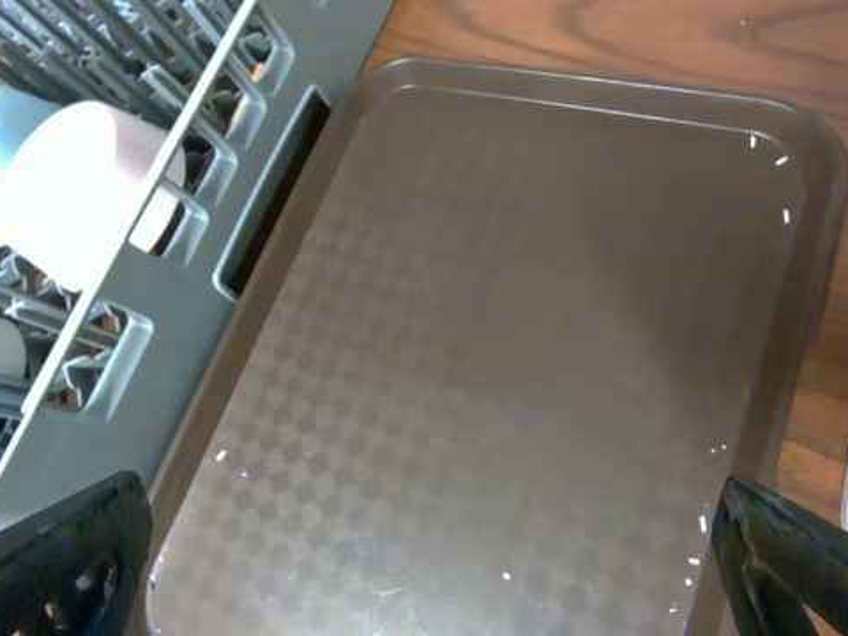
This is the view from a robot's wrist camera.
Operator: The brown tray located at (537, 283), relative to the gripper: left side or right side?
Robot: Right
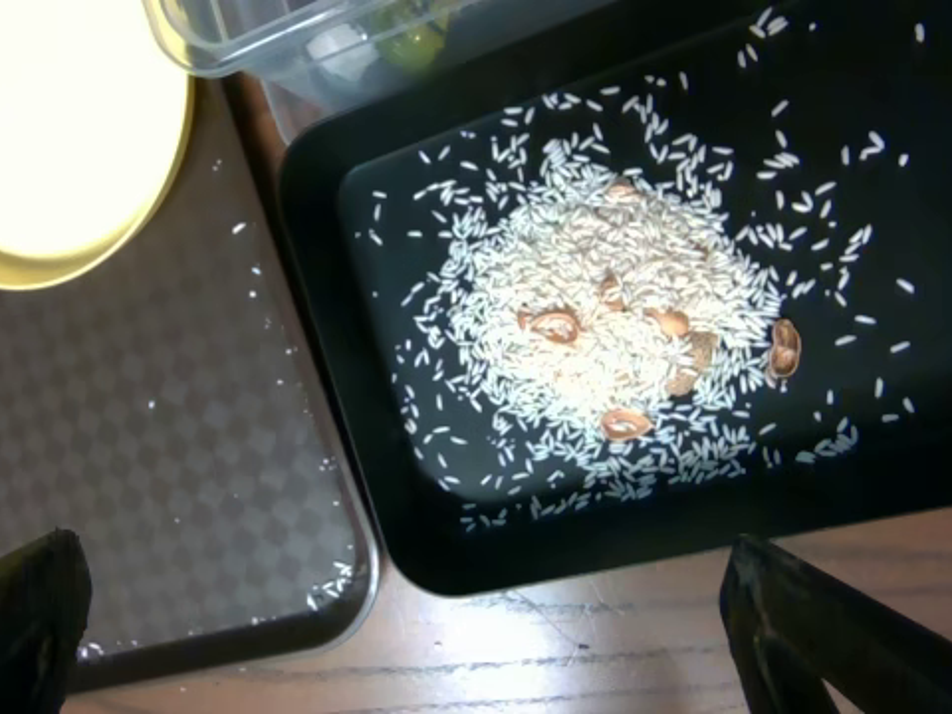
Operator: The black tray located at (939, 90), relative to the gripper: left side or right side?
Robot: Right
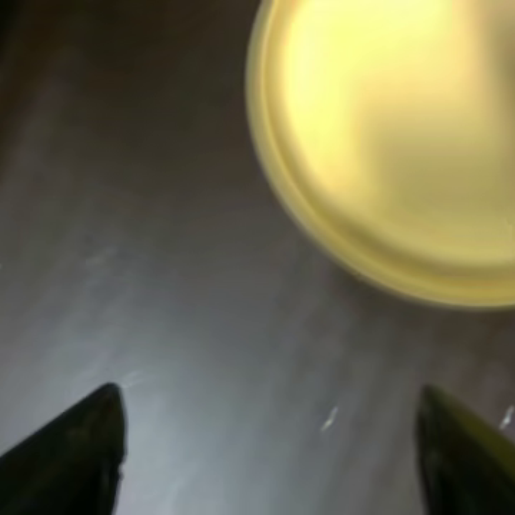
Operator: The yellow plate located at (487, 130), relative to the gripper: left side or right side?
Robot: Right
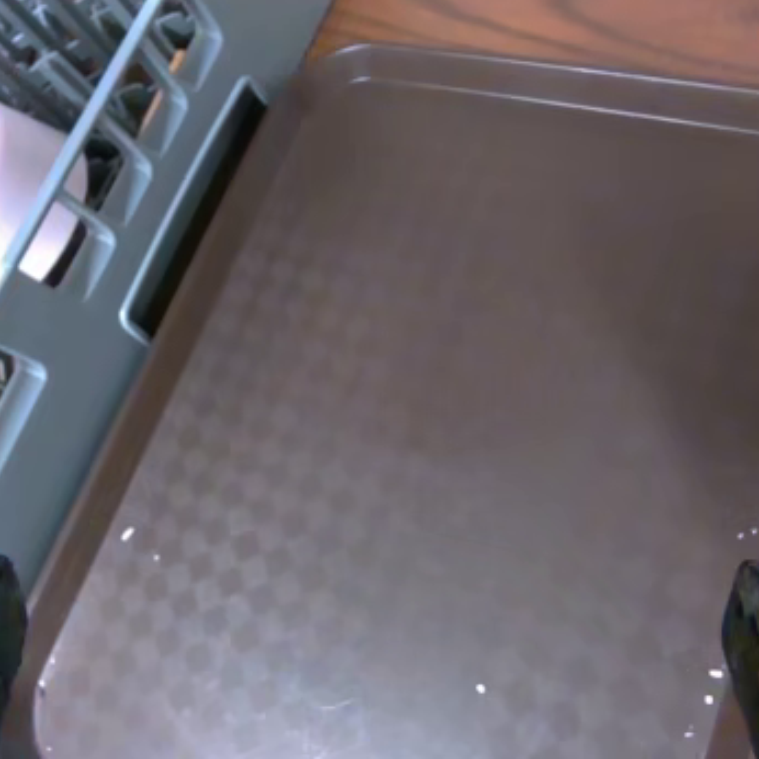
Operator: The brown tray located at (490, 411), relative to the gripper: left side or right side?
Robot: Right
